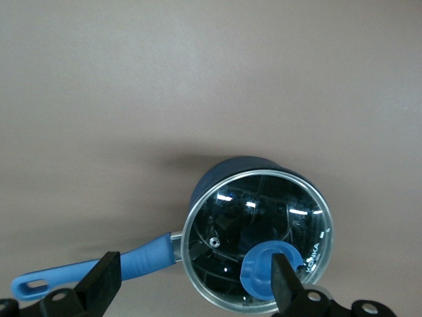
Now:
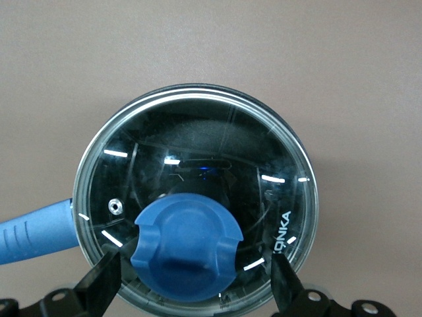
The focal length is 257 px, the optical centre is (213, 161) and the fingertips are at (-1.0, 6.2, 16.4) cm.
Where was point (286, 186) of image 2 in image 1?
[309, 218]
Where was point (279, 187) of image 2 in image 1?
[304, 218]
